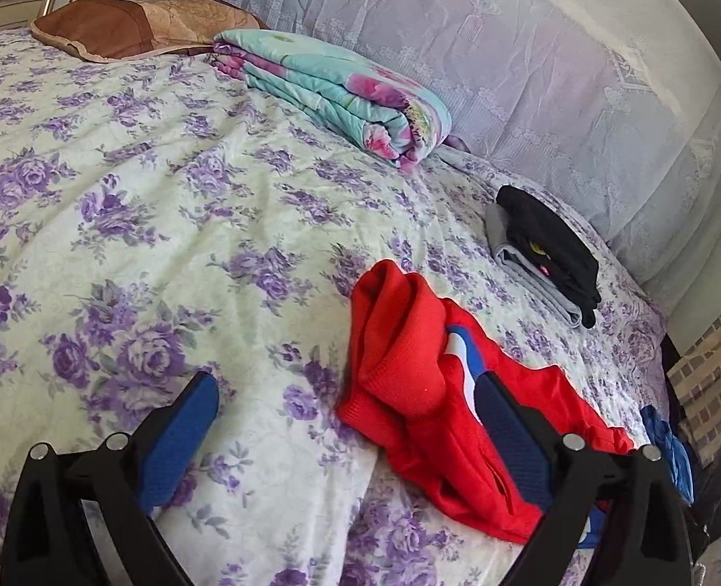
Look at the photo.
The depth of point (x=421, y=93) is 23 inches.
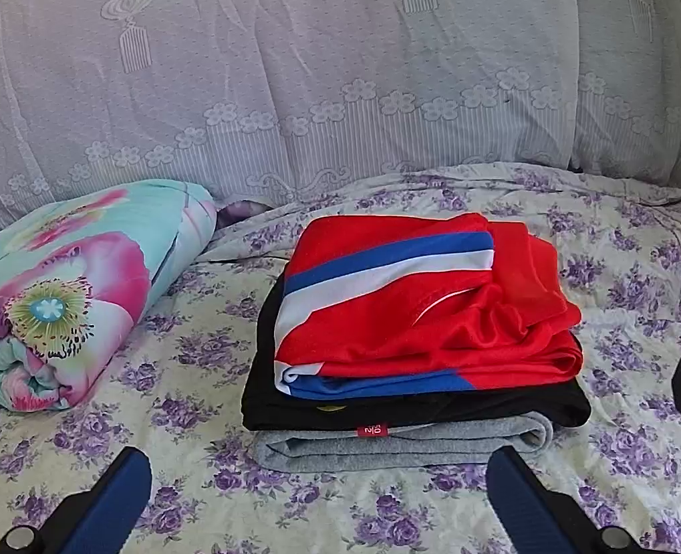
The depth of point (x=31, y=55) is 20 inches.
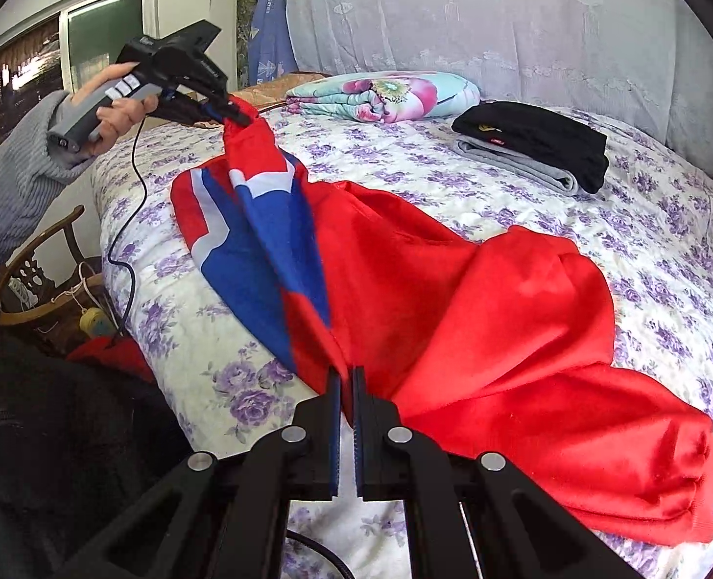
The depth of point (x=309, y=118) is 26 inches.
